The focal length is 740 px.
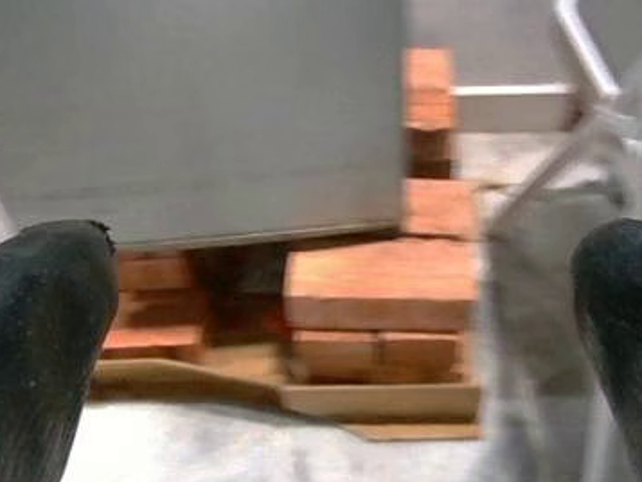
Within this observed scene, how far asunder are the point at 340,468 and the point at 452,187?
0.352 metres

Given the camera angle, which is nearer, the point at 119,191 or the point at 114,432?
the point at 119,191

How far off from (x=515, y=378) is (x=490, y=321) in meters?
0.086

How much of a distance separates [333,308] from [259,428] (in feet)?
0.642

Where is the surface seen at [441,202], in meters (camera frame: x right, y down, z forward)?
(0.140, -0.045, 0.854)

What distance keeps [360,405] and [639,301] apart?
31.37 inches

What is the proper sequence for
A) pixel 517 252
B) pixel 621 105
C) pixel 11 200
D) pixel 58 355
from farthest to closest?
pixel 517 252, pixel 11 200, pixel 621 105, pixel 58 355

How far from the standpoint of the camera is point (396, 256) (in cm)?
81.2

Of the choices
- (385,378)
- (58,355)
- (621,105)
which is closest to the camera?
(58,355)

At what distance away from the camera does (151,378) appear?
2.963 ft

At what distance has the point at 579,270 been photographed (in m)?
0.099

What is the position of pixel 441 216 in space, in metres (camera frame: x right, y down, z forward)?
(0.138, -0.028, 0.841)

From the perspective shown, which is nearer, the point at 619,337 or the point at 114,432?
the point at 619,337

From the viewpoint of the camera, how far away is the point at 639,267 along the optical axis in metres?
0.086

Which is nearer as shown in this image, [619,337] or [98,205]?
[619,337]

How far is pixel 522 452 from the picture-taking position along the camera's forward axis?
84.5 centimetres

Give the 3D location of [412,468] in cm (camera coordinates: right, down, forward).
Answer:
(10.4, 26.0, 83.9)

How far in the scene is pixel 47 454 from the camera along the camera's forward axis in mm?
78

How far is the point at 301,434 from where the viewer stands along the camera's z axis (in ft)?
2.866

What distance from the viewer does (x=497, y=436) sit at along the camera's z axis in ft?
2.819

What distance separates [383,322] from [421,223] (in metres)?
0.122

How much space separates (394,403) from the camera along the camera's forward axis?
85.3 centimetres

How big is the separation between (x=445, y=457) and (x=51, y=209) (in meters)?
0.520
